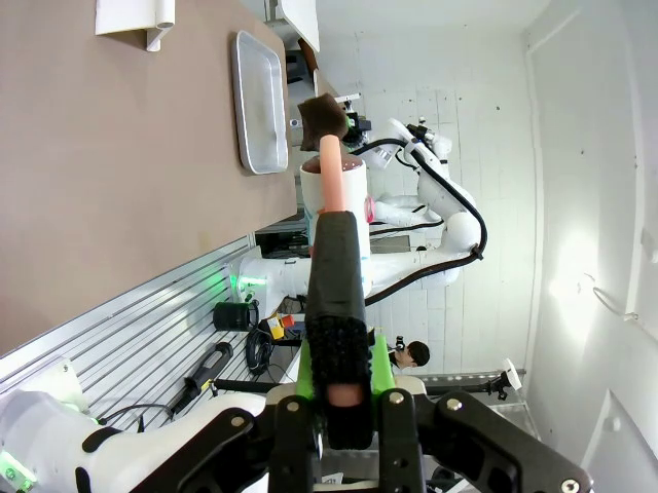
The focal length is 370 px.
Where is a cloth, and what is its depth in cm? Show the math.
Position in the image: (321, 115)
Edge pixels: (302, 128), (345, 113)
Apparent size = sqrt((345 - 302)^2 + (128 - 113)^2) = 46 px
Real size: about 10.9 cm
Distance = focal length * real size / apparent size = 370 * 10.9 / 46 = 87.7 cm
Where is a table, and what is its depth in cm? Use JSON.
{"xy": [104, 185], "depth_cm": 40.7}
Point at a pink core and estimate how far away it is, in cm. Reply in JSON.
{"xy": [332, 179], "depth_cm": 18.5}
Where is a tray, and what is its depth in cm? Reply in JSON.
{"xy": [258, 103], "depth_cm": 90.4}
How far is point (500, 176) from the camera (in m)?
3.606
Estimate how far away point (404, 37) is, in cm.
335.5
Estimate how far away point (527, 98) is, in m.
3.278
